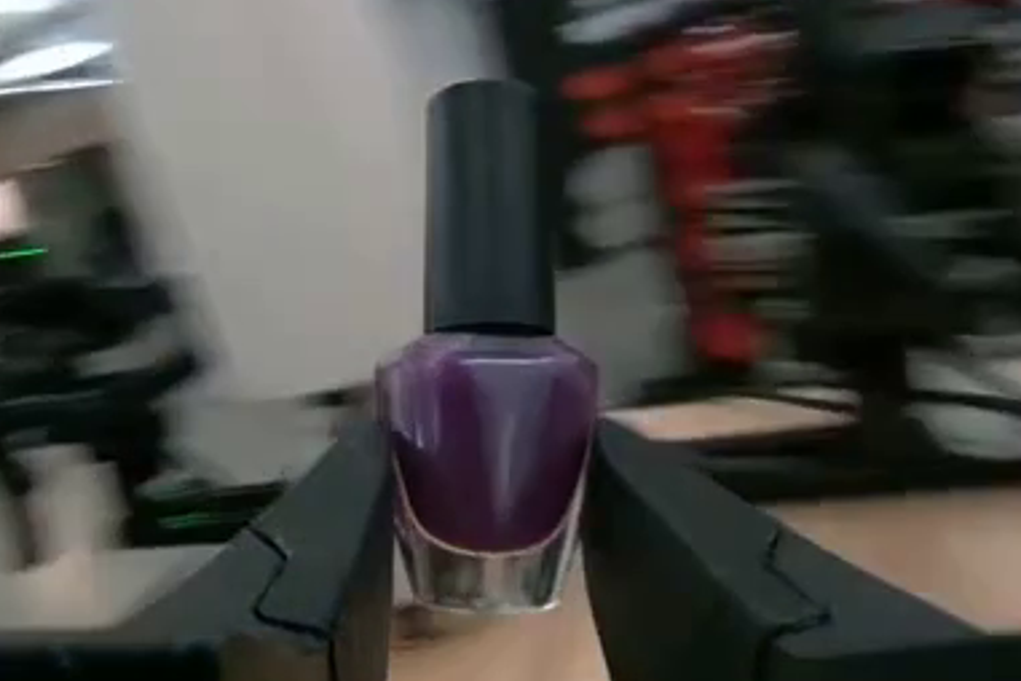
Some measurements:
The real-world width of the dark cap is close to 1.3 cm.
In real life, the dark cap is about 2.9 cm long.
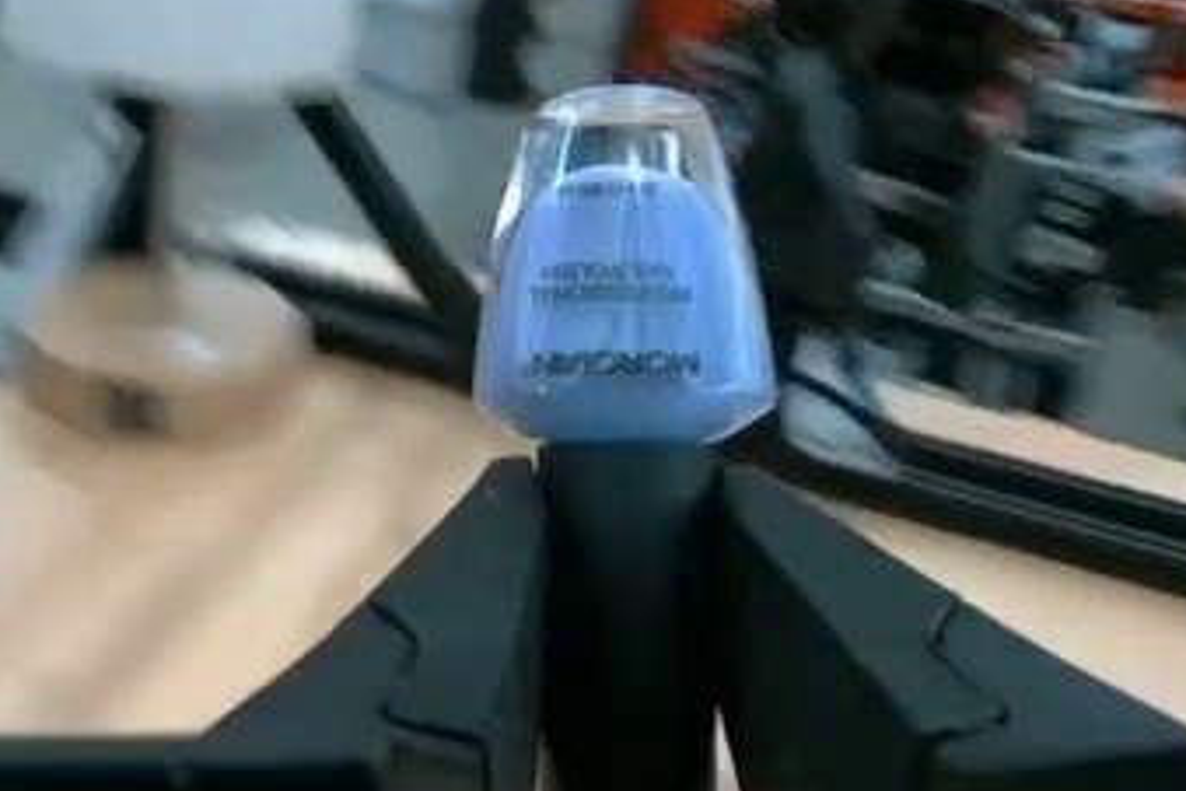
The real-world width of the purple bottle is close to 2.3 cm.
